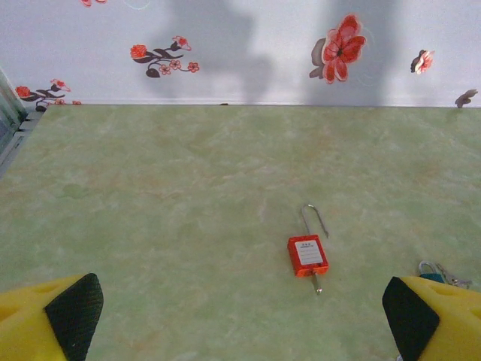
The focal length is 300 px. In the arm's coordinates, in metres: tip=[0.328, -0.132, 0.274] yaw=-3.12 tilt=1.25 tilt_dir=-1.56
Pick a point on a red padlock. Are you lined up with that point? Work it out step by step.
Red padlock: at (307, 255)
Going straight down, the gripper lands: below the picture
Error right in the picture ≈ 0.088 m
Error up in the picture ≈ 0.134 m
Picture right, in the arm's axes = (cos(yaw), sin(yaw)) = (cos(-3.12), sin(-3.12)) = (-1.000, -0.022)
Picture up, in the arm's axes = (-sin(yaw), cos(yaw)) = (0.022, -1.000)
Move = error right × picture right + error up × picture up = 0.088 × (-1.000, -0.022) + 0.134 × (0.022, -1.000) = (-0.085, -0.136) m
Target = tip + move = (0.328, -0.132) + (-0.085, -0.136) = (0.243, -0.268) m
Length of the move = √((-0.085)² + (-0.136)²) = 0.160 m
Lined up (within 0.02 m)? 0.160 ≥ 0.02, so no
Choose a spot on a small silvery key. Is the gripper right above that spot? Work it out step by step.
Small silvery key: at (318, 283)
Going straight down, the gripper lands: below the picture
Error right in the picture ≈ 0.101 m
Error up in the picture ≈ 0.107 m
Picture right, in the arm's axes = (cos(yaw), sin(yaw)) = (cos(-3.12), sin(-3.12)) = (-1.000, -0.022)
Picture up, in the arm's axes = (-sin(yaw), cos(yaw)) = (0.022, -1.000)
Move = error right × picture right + error up × picture up = 0.101 × (-1.000, -0.022) + 0.107 × (0.022, -1.000) = (-0.099, -0.109) m
Target = tip + move = (0.328, -0.132) + (-0.099, -0.109) = (0.229, -0.241) m
Length of the move = √((-0.099)² + (-0.109)²) = 0.147 m
Lined up (within 0.02 m)? 0.147 ≥ 0.02, so no
